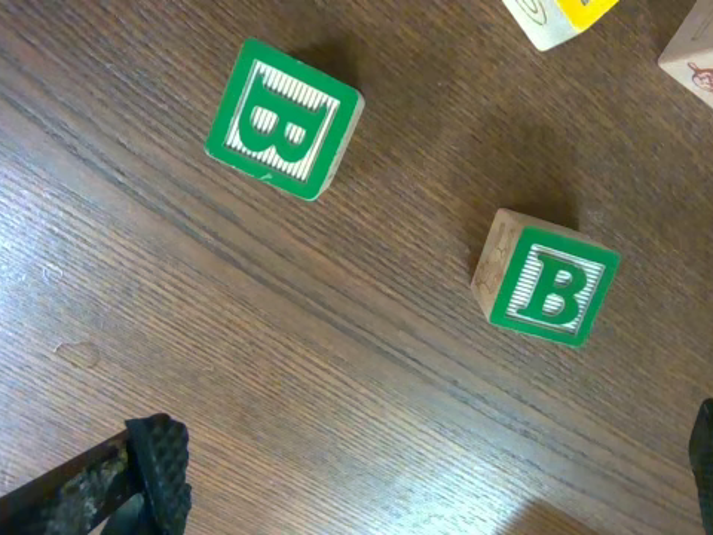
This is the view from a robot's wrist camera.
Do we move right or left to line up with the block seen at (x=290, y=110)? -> Left.
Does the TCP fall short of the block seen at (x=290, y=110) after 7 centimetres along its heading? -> No.
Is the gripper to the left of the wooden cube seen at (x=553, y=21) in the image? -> Yes.
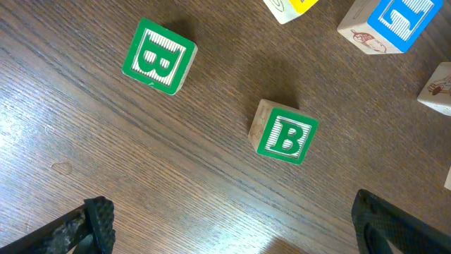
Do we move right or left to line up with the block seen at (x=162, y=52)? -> Left.
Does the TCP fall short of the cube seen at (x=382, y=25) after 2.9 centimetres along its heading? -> Yes.
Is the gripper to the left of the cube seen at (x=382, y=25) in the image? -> Yes.
